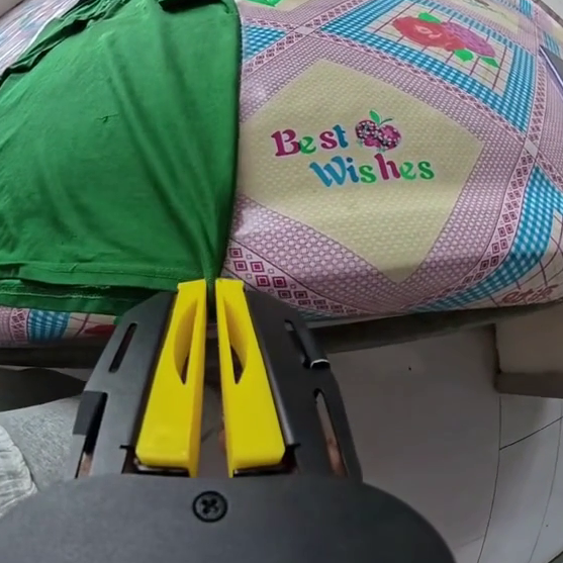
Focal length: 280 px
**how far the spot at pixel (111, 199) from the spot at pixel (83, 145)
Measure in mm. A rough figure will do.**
98

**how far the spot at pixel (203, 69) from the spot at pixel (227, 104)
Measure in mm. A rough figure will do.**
74

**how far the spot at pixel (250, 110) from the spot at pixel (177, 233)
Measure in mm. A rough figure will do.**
151

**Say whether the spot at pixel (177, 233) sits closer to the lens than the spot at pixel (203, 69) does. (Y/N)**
Y.

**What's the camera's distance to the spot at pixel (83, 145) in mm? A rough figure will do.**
246

